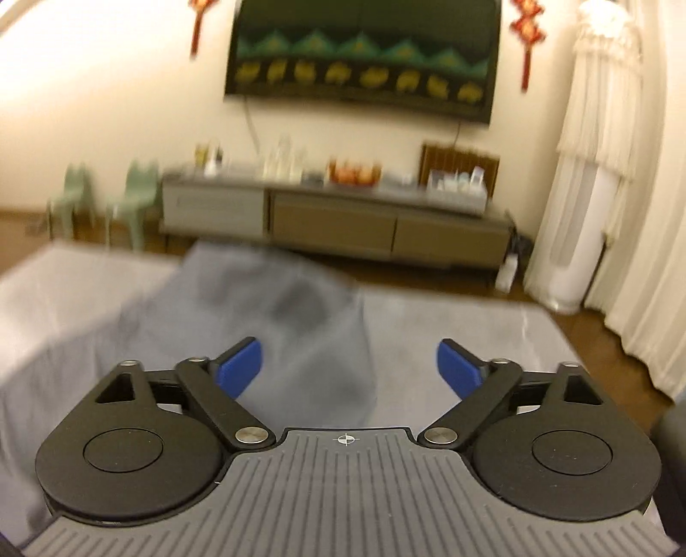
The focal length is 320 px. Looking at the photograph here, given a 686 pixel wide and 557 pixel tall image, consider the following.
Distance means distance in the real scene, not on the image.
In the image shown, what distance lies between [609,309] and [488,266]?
34.93 inches

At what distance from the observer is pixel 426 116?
5.189 feet

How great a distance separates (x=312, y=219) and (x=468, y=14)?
142.9cm

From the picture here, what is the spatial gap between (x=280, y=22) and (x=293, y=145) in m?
0.730

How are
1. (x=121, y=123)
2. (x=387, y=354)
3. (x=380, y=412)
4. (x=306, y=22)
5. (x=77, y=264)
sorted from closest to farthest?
(x=380, y=412), (x=387, y=354), (x=77, y=264), (x=306, y=22), (x=121, y=123)

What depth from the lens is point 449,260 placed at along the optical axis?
59.90 inches

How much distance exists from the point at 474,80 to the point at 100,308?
5.963ft

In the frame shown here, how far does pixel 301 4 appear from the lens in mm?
1223

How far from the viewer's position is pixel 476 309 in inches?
24.00

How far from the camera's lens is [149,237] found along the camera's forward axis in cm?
176.4

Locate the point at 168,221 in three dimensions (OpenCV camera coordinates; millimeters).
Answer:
(-965, -288, 1515)

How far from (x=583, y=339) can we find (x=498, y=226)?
2.550 feet

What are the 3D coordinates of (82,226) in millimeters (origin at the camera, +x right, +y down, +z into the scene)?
(-2062, -375, 1827)

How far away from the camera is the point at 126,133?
1.593 metres

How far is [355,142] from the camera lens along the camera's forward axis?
65.36 inches

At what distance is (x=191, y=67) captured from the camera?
143.8cm

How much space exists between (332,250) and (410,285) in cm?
42.7

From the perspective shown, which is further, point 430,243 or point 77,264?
point 430,243

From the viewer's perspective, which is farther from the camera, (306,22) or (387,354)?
(306,22)

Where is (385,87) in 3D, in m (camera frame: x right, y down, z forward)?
(0.189, -0.966, 1.436)

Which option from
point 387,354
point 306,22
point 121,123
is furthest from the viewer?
point 121,123

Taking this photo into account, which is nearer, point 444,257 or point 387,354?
point 387,354

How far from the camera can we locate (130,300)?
0.494 metres
